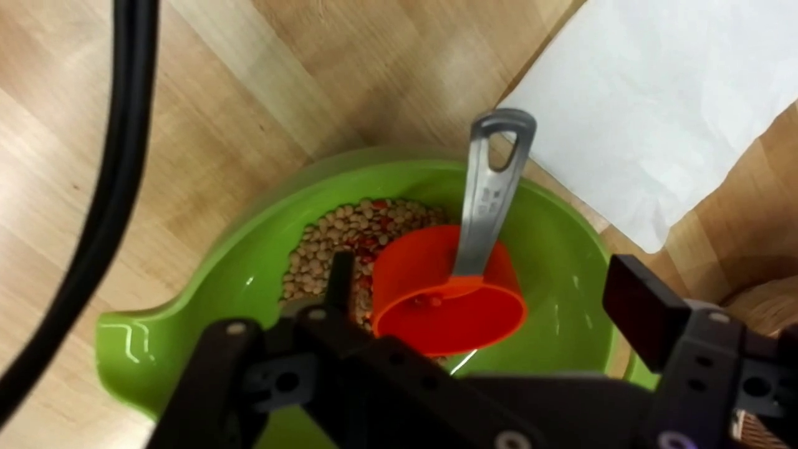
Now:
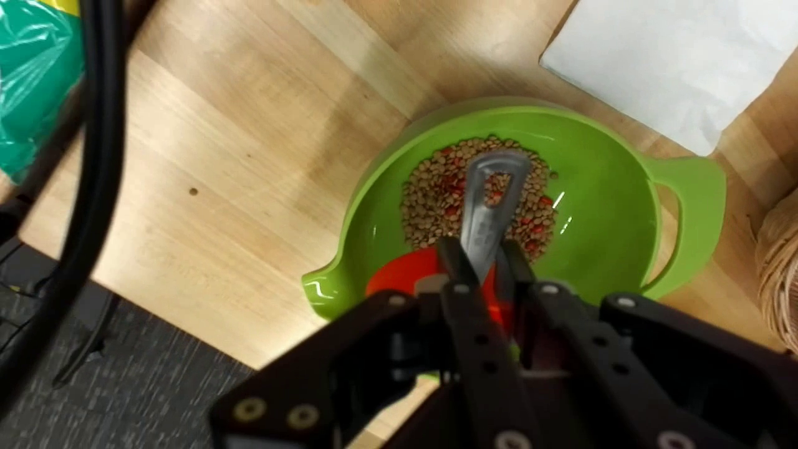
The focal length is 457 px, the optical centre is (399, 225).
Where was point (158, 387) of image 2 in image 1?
out of view
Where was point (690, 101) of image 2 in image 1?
[644, 190]
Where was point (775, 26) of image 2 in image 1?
[733, 122]
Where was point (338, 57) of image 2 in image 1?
[228, 68]
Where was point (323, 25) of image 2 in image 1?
[211, 22]
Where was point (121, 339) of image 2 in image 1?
out of view
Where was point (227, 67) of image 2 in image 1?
[53, 54]
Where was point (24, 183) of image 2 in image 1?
out of view
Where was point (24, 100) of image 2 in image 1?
out of view
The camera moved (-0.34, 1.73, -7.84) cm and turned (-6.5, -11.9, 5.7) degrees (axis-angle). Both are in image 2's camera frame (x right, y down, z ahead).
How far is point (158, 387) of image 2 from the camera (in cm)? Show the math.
Match in image 1: out of view, so can't triangulate
Estimated depth ≈ 144.7 cm
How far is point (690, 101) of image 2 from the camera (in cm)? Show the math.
Match in image 1: (644, 190)
Lens distortion: small
Corrected for the turn = (644, 190) rotated by (6.5, 11.9, -5.7) degrees = (782, 94)
Parallax in x = 782 - 690 = 92 px
Pixels from centre = 782 - 399 = 383 px
Depth = (focal length · move right - pixels from centre · move ahead) / parallax = (457 · (-0.34) - 383 · (-7.84)) / 92 = (-155.38 - (-3002.72)) / 92 = 2847.34 / 92 = 30.9 cm
